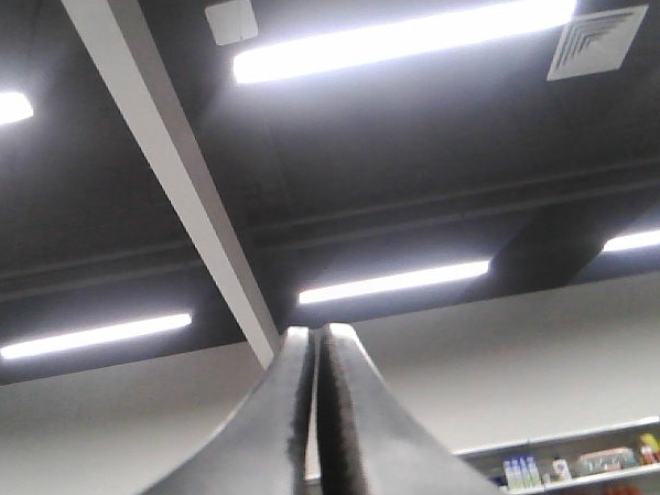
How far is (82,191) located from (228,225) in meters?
1.00

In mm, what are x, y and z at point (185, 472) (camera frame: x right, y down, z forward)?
(-17, 27, 67)

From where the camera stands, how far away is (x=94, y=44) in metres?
1.55

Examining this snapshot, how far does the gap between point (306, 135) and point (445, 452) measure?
10.639 ft

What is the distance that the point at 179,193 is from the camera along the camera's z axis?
2.28 m

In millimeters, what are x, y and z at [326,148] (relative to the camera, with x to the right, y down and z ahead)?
(-21, -616, 3356)

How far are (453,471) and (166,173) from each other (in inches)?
87.60

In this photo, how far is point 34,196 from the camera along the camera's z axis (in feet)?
10.54

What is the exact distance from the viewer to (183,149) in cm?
217.4

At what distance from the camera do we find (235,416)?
0.08 m

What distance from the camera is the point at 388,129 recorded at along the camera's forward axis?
3303mm

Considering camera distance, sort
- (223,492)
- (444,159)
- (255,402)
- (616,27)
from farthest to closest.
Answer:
1. (444,159)
2. (616,27)
3. (255,402)
4. (223,492)

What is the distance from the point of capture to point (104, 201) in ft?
11.01

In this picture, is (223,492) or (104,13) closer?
(223,492)

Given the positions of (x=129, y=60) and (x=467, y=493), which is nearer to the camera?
(x=467, y=493)

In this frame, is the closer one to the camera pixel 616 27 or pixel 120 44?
pixel 120 44

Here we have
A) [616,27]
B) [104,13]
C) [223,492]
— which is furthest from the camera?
[616,27]

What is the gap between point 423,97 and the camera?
311.9 cm

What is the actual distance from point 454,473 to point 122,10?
1.80 meters

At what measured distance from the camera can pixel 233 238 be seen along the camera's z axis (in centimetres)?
301.1

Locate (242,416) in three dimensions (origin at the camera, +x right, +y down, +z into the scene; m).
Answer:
(-0.013, 0.025, 0.082)

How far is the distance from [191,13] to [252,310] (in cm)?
178.7

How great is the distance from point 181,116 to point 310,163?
1.38m
